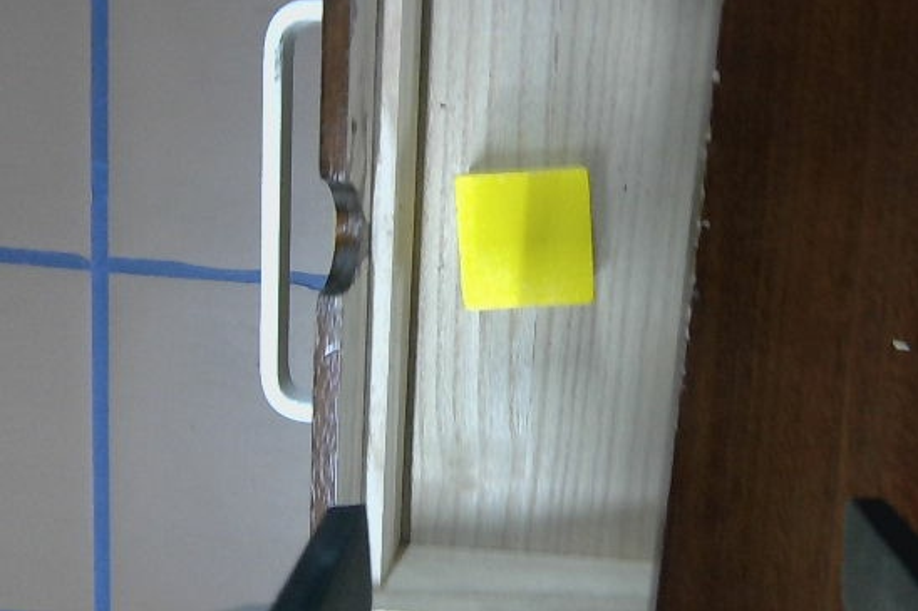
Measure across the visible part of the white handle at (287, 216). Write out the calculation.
True span ≈ 16.2 cm
Edge pixels: (282, 413), (293, 0)
Apparent span = √((293 - 282)² + (413 - 0)²) = 413 px
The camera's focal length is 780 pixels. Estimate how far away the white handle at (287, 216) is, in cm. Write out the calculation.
Depth = focal length × true span / apparent span = 780 × 16.2 / 413 = 30.6 cm
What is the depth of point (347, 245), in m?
0.282
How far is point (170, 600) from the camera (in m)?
0.494
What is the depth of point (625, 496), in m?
0.350
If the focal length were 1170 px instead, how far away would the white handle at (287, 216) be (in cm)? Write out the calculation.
Depth = focal length × true span / apparent span = 1170 × 16.2 / 413 = 45.9 cm
